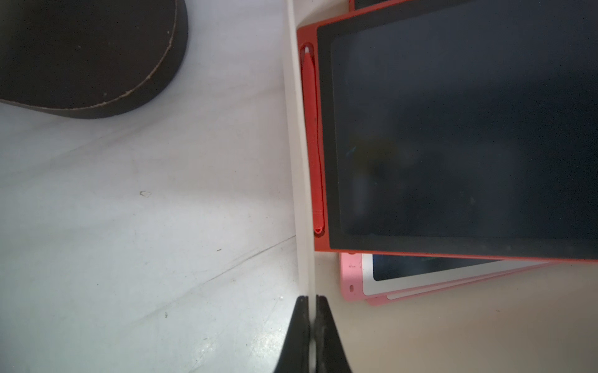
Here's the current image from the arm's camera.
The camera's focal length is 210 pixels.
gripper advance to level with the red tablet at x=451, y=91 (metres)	0.060
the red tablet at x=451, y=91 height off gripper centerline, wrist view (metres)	0.080 up
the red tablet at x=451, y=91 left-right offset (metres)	0.077 to the right
